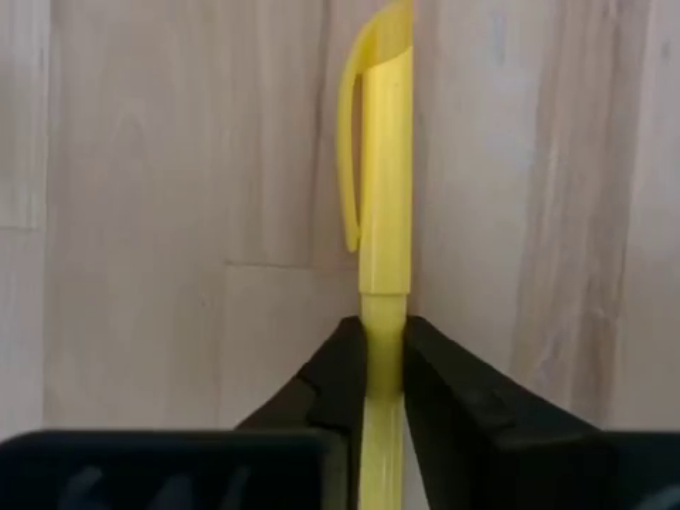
(1) Guess how far the yellow pen at (386, 184) is from the lens.
Solution: 9.2 centimeters
(2) Estimate the camera's range to the surface at (320, 310).
Solution: 9.3 centimeters
(3) Need depth of the surface at (279, 255) from the camera.
Solution: 9.0 centimeters
(4) Estimate how far the surface at (279, 255) lies from the yellow pen at (386, 184) in the physical scene.
Solution: 2.5 centimeters
